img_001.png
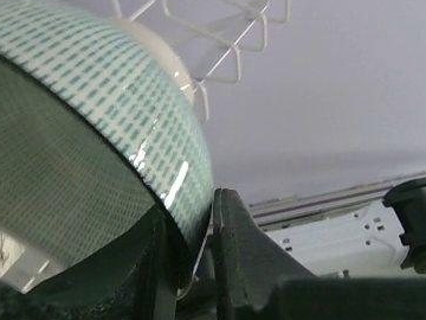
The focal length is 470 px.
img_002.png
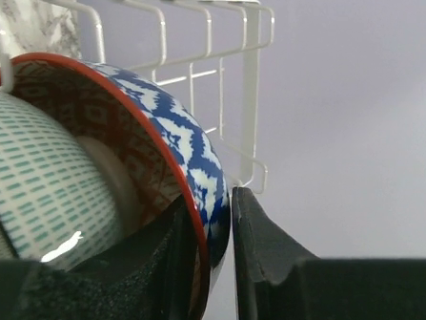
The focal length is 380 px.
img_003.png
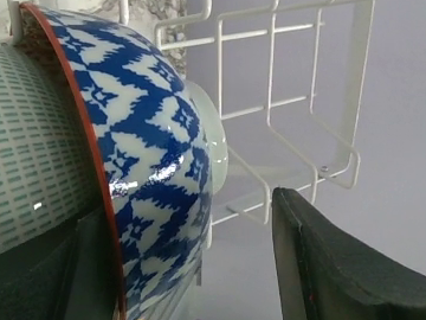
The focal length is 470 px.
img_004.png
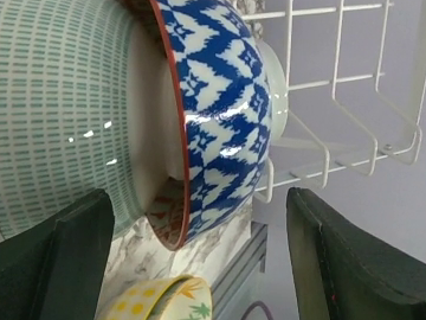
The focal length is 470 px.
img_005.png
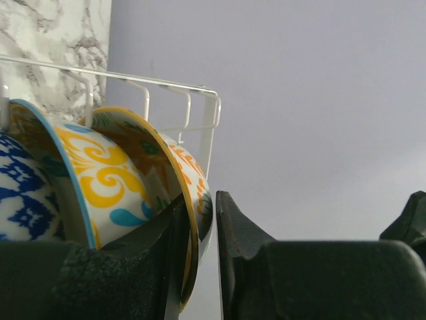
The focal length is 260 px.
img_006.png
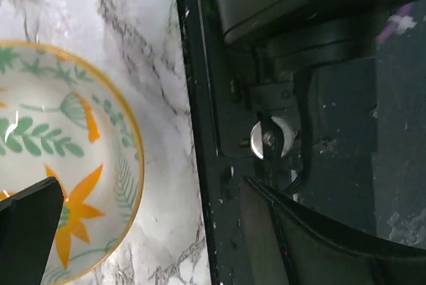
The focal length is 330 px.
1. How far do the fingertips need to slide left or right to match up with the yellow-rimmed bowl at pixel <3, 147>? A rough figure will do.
Close to 9 centimetres to the left.
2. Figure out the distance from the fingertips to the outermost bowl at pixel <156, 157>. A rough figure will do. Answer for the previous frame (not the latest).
The fingertips are 3 centimetres from the outermost bowl at pixel <156, 157>.
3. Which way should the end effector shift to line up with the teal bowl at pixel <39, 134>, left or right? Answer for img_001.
Hmm, left.
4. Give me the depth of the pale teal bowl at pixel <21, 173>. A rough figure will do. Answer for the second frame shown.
I'd estimate 10 centimetres.
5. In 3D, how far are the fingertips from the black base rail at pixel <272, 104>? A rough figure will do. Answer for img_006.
Close to 11 centimetres.
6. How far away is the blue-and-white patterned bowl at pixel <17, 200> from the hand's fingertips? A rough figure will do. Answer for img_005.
Something like 9 centimetres.
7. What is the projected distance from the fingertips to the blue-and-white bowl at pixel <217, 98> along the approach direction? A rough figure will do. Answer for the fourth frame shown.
Around 2 centimetres forward.
